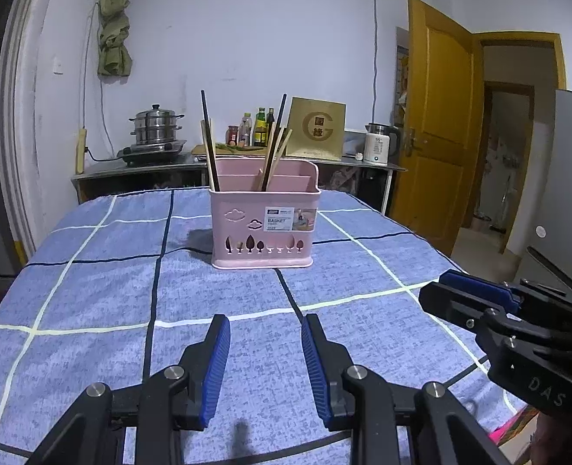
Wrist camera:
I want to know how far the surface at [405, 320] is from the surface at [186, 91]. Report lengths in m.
Estimated: 1.703 metres.
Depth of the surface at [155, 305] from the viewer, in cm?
Looks like 27.1 centimetres.
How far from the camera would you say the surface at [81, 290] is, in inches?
About 10.5 inches from the camera.
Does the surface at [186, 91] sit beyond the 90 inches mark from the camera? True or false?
False
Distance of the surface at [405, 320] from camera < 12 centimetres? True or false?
False
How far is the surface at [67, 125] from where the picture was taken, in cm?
Maybe 88.3 centimetres.
